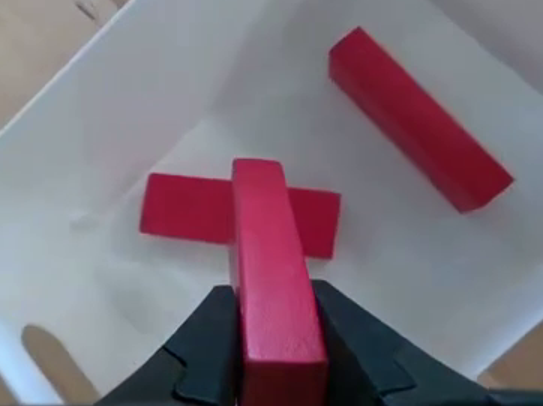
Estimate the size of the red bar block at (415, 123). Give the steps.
Physical span: about 8.0 cm
Opposite edges: (336, 44), (491, 200)
Span in pixels = sqrt((491 - 336)^2 + (200 - 44)^2) = 220 px
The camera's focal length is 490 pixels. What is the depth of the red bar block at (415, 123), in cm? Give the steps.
Depth = focal length * physical span / span in pixels = 490 * 8.0 / 220 = 17.8 cm
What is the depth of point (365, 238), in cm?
18.9
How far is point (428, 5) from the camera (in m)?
0.193
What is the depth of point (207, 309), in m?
0.092
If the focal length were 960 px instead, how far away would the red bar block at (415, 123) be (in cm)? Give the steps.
Depth = focal length * physical span / span in pixels = 960 * 8.0 / 220 = 34.9 cm
